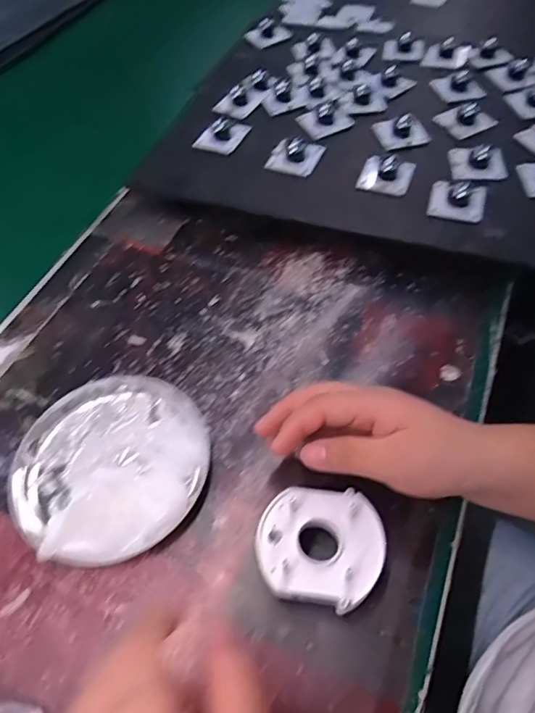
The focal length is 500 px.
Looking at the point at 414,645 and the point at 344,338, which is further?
the point at 344,338

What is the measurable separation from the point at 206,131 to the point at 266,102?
8.2 cm

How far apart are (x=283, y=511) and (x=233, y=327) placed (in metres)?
0.168

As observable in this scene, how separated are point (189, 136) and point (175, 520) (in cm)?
38.5

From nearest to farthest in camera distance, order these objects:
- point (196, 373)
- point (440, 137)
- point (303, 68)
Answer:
point (196, 373), point (440, 137), point (303, 68)

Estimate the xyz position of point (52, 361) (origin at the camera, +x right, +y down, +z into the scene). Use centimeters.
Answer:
(-17.1, 0.4, 40.0)

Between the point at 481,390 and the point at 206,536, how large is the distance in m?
0.221

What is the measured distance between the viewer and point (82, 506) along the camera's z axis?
30.2 centimetres

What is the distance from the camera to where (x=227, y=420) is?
366 mm

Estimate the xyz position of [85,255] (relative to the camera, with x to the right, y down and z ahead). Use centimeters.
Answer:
(-17.1, -9.5, 47.3)

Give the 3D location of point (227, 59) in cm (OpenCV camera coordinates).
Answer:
(-5.0, -37.5, 63.4)

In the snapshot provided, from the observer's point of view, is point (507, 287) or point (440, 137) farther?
point (440, 137)

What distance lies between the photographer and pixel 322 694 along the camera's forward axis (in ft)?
0.875

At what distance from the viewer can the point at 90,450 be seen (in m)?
0.354

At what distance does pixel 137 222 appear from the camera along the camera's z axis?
0.497 metres

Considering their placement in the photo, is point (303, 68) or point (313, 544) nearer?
point (313, 544)

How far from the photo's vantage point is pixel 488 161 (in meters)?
0.464

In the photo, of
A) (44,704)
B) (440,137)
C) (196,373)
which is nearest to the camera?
(44,704)

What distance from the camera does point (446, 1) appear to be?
72.8cm

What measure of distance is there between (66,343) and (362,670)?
0.313 meters

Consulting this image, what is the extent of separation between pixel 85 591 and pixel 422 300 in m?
0.327

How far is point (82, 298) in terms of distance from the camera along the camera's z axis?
0.440 meters

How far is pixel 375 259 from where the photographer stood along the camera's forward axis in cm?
43.6
